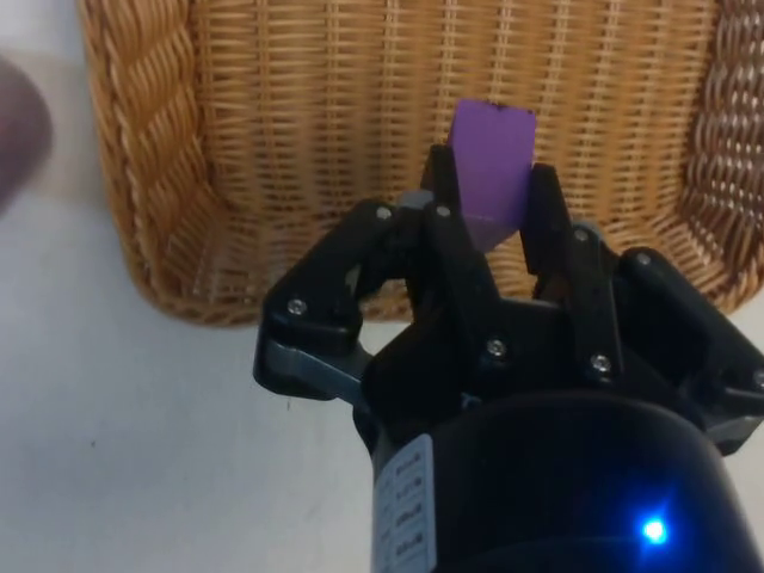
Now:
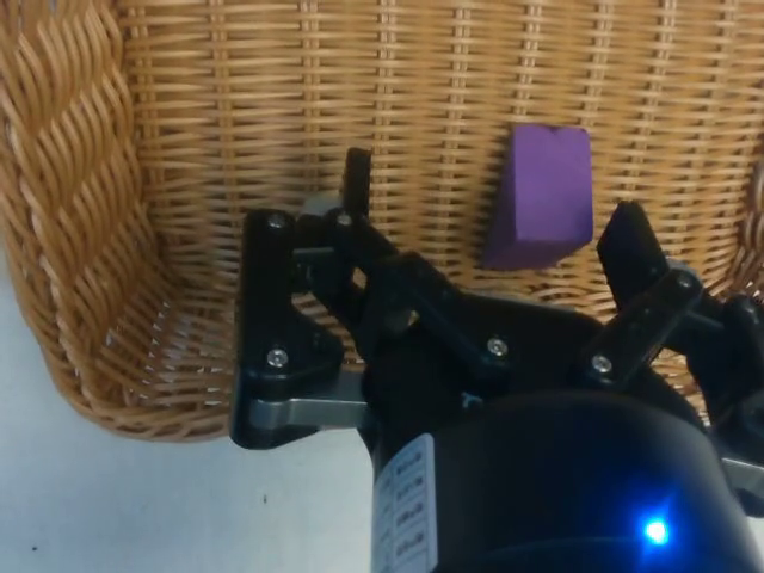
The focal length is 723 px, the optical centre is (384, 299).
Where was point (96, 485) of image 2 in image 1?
[148, 385]
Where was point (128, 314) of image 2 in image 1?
[185, 226]
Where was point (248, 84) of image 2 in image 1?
[283, 40]
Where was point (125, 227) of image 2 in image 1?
[185, 154]
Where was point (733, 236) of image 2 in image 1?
[679, 177]
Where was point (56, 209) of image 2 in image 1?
[138, 131]
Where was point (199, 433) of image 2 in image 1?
[241, 321]
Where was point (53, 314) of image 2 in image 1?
[131, 214]
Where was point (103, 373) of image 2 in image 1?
[166, 268]
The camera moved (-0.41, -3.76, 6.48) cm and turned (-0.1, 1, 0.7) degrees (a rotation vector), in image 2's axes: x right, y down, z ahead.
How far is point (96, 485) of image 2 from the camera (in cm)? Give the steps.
In image 1: (148, 385)
Lens distortion: small
With the camera's turn undone = (148, 385) rotated by (0.1, -1, -0.7) degrees = (135, 387)
Disparity in y = 387 − 485 = -98 px
Pixels from centre = 387 − 299 = 88 px
Depth = (focal length × move down − pixels from centre × move ahead) ÷ disparity = (723 × (-3.76) − 88 × 6.48) ÷ (-98) = (-2718.48 − 570.24) ÷ (-98) = -3288.72 ÷ (-98) = 33.6 cm
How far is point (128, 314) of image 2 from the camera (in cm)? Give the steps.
In image 1: (185, 226)
Lens distortion: small
With the camera's turn undone = (185, 226) rotated by (0.1, -1, -0.7) degrees = (170, 227)
Disparity in y = 227 − 314 = -87 px
Pixels from centre = 227 − 299 = -72 px
Depth = (focal length × move down − pixels from centre × move ahead) ÷ disparity = (723 × (-3.76) − (-72) × 6.48) ÷ (-87) = (-2718.48 − (-466.56)) ÷ (-87) = -2251.92 ÷ (-87) = 25.9 cm
